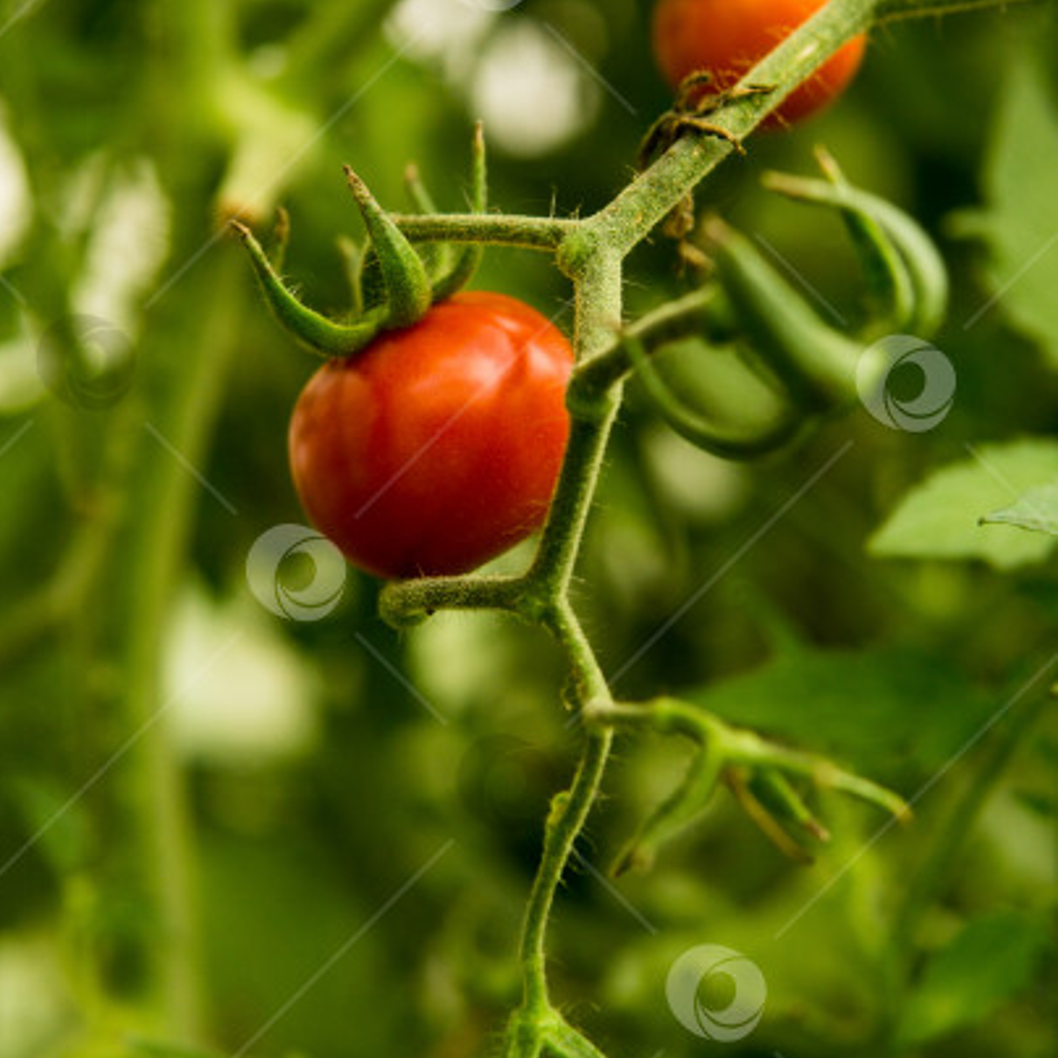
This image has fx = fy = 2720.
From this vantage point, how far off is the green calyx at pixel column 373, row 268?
Around 10.6 in.
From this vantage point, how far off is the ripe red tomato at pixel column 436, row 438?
Around 10.5 in.
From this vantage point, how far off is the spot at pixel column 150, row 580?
Around 15.4 in.
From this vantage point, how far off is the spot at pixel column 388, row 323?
Around 10.7 in.
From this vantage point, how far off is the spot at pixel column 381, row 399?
Around 10.5 in.
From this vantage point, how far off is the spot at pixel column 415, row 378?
Around 10.5 in.
